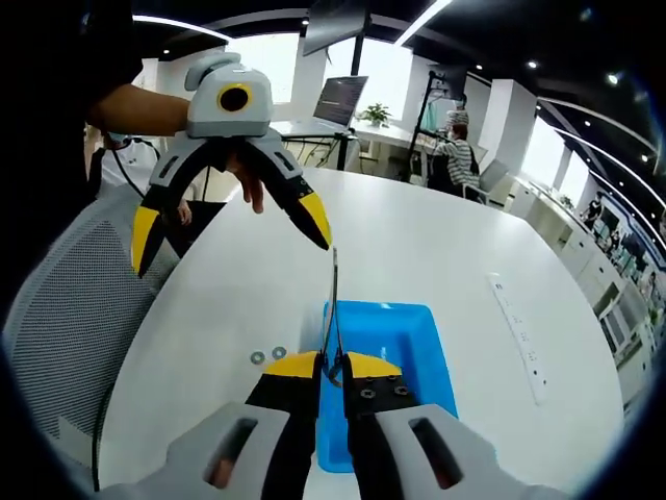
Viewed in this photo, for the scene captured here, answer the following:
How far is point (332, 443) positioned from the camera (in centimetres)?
15.1

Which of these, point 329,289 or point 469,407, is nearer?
point 469,407

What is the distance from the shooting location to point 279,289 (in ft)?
0.97

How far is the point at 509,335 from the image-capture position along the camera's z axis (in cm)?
26.6

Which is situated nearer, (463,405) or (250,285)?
(463,405)

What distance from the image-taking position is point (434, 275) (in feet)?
1.19

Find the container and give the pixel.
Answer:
(402,344)

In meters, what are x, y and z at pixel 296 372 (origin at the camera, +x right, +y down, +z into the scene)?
(-0.017, 0.051, 0.084)

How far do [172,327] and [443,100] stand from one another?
206.1 centimetres

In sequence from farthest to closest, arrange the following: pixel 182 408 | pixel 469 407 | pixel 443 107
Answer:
pixel 443 107 → pixel 469 407 → pixel 182 408

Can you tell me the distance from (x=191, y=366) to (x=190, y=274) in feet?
0.49

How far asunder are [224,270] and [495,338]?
44.0 cm

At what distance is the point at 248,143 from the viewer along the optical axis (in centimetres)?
17.3

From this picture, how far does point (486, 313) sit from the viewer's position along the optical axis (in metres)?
0.30

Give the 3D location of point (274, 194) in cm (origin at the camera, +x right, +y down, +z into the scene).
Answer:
(-5.4, -5.4, 18.8)

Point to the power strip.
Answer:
(518, 332)

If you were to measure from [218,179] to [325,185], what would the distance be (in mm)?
2352

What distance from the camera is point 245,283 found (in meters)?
0.29

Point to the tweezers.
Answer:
[335,302]

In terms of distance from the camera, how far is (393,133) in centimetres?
216.3
